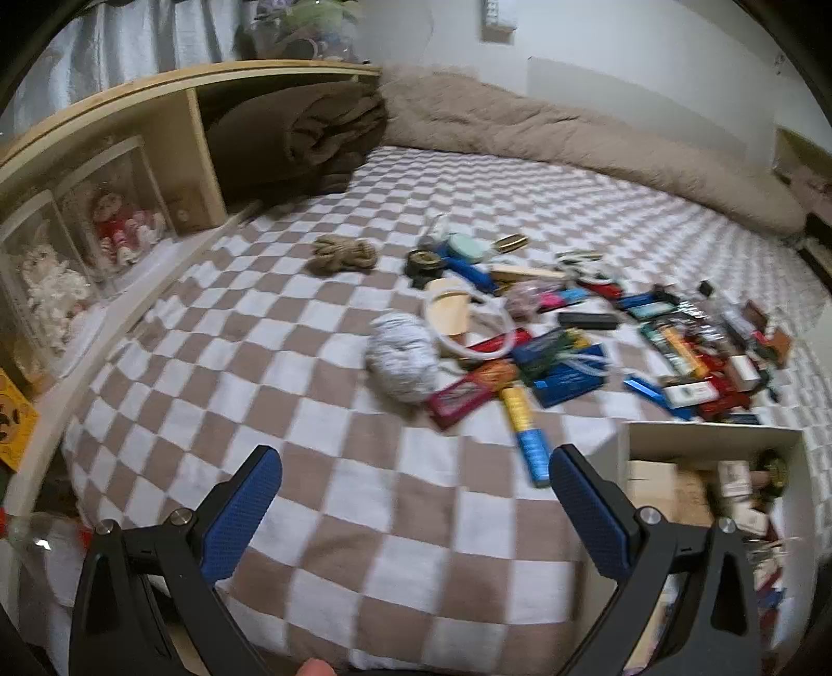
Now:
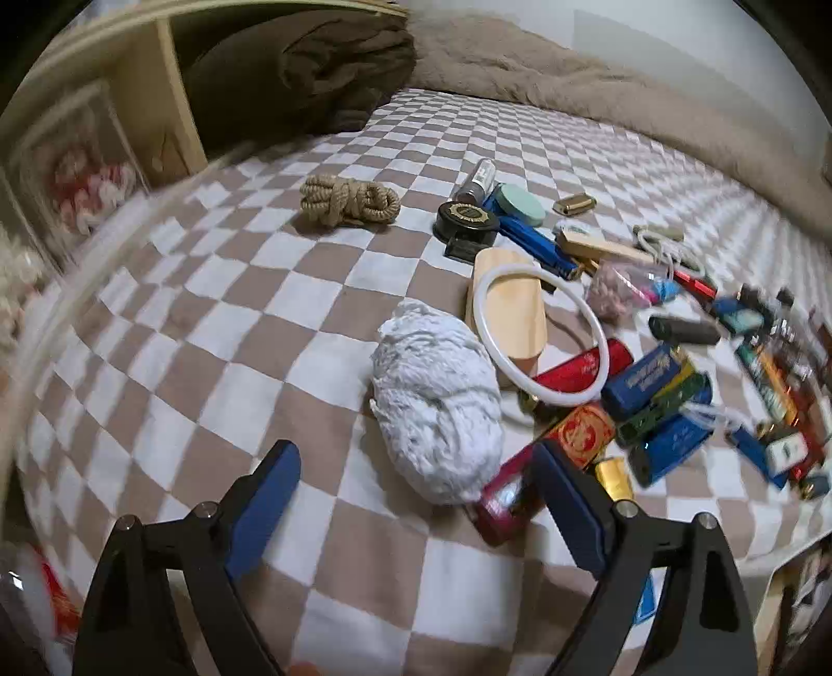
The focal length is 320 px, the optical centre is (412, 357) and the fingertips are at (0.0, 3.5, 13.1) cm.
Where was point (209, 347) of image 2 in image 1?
[263, 344]
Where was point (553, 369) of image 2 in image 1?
[475, 344]
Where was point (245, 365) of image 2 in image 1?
[290, 351]
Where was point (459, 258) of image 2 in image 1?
[420, 288]
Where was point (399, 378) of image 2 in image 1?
[382, 340]
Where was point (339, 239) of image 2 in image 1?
[340, 279]
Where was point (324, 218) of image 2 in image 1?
[329, 265]
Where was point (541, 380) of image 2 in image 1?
[467, 349]
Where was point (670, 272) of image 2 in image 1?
[577, 283]
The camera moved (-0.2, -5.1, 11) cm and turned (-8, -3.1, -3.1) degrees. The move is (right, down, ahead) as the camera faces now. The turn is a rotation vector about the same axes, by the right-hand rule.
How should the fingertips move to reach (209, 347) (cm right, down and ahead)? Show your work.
Match in image 1: (263, 344)
Lens distortion: too large to triangulate
Depth ~ 15.7 cm
Right of the camera ~ -11.7 cm
Down from the camera ~ -0.5 cm
Offset = (right, down, depth) - fingertips = (-11.7, -0.5, 15.7) - (0.0, 3.5, 13.1) = (-11.7, -4.0, 2.6) cm
Between the fingers? no
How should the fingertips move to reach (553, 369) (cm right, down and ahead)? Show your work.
Match in image 1: (475, 344)
Lens distortion: small
Corrected for the turn = (475, 344) rotated by (8, 3.1, 3.1) degrees = (496, 302)
Shift in y = 302 - 369 = -67 px
Pixels from centre = 302 - 357 = -55 px
Depth = (focal length * move down - pixels from centre * move ahead) / shift = (320 * (-5.1) - (-55) * 11) / (-67) = (-1632 - (-605)) / (-67) = -1027 / (-67) = 15.3 cm
Right of the camera ~ 7.2 cm
Down from the camera ~ 0.7 cm
Offset = (right, down, depth) - fingertips = (7.2, 0.7, 15.3) - (0.0, 3.5, 13.1) = (7.2, -2.8, 2.2) cm
Between the fingers? no
